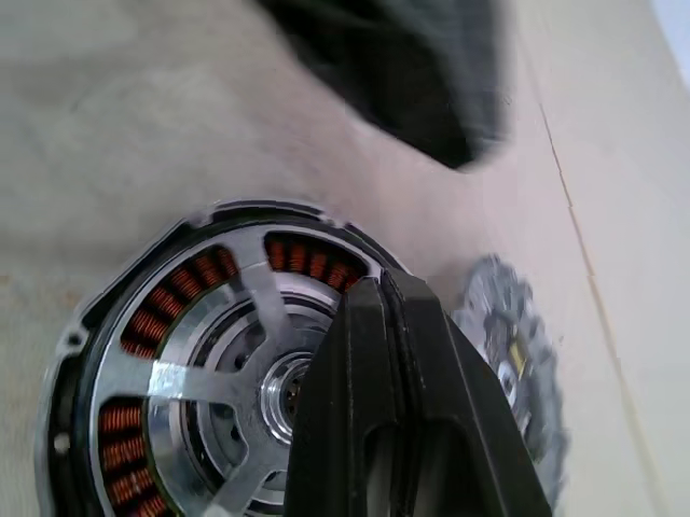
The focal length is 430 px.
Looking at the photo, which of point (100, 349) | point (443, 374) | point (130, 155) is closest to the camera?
point (443, 374)

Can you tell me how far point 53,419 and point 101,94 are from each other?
0.10m

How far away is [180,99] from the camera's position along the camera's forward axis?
140mm

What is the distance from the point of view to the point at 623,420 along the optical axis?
0.718 ft

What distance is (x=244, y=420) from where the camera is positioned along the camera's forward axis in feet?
0.31

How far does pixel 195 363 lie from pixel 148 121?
0.08 meters

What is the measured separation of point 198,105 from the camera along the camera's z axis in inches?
5.60

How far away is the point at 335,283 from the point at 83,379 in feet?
0.20

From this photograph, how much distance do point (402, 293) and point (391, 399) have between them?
0.02m

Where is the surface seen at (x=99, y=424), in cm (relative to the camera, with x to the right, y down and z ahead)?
(-4.9, 3.4, 8.5)

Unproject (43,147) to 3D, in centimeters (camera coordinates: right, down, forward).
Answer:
(-8.2, -3.1, 11.7)

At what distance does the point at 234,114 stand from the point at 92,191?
0.175 feet

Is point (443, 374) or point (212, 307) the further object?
point (212, 307)

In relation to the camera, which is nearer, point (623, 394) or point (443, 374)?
point (443, 374)

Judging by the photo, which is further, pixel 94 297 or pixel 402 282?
pixel 94 297

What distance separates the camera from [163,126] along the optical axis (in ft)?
0.44

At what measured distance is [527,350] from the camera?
6.20 inches

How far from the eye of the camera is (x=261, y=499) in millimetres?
99

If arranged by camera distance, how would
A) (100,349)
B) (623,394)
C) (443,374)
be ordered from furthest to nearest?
(623,394)
(100,349)
(443,374)

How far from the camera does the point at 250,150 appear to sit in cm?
14.7

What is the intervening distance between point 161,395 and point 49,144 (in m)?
0.08

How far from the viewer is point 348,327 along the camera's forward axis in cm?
6.9

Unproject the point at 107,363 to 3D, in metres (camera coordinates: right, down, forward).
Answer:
(-0.049, 0.022, 0.089)
